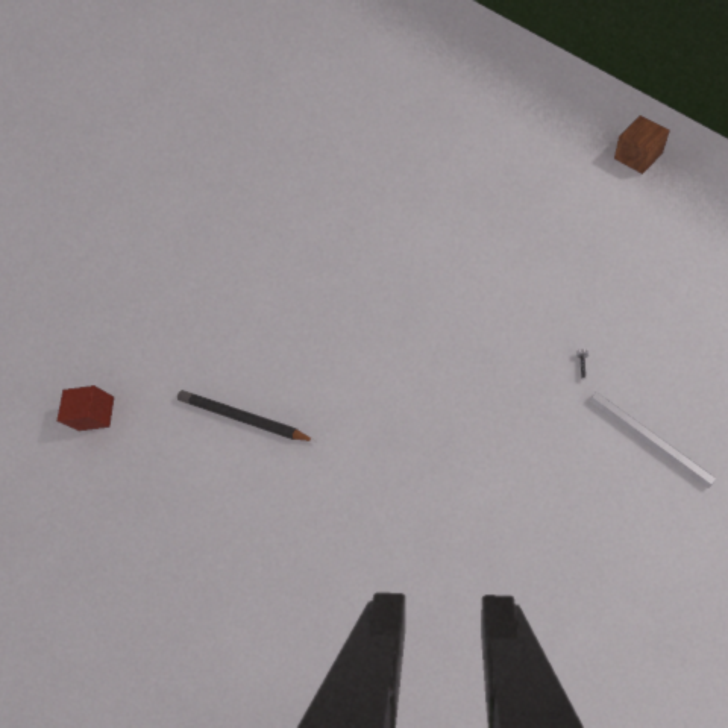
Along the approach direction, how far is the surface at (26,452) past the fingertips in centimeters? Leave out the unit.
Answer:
24.4
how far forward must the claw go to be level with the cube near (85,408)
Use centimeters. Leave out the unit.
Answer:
23.7
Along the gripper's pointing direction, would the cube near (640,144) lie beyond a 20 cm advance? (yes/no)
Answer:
yes
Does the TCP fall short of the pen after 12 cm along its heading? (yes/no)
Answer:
yes
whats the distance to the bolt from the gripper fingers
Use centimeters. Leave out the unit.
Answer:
25.7
